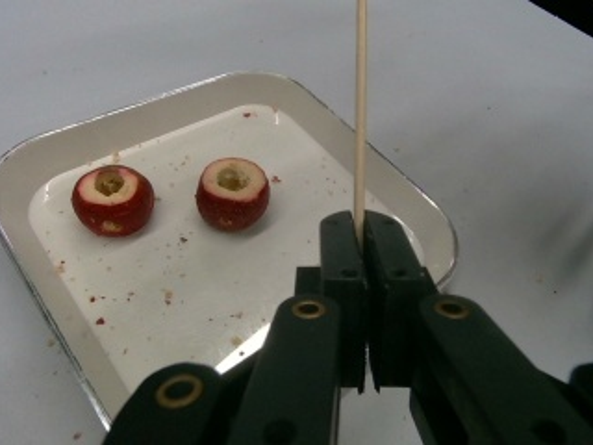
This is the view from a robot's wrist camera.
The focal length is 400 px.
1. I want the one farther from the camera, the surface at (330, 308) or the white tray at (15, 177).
white tray at (15, 177)
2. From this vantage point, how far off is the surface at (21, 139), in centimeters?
19.2
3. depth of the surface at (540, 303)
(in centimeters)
18.2
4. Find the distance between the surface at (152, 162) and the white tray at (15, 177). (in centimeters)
5.3
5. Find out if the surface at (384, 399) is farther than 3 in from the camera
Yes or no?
yes
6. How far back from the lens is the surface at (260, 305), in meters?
0.158
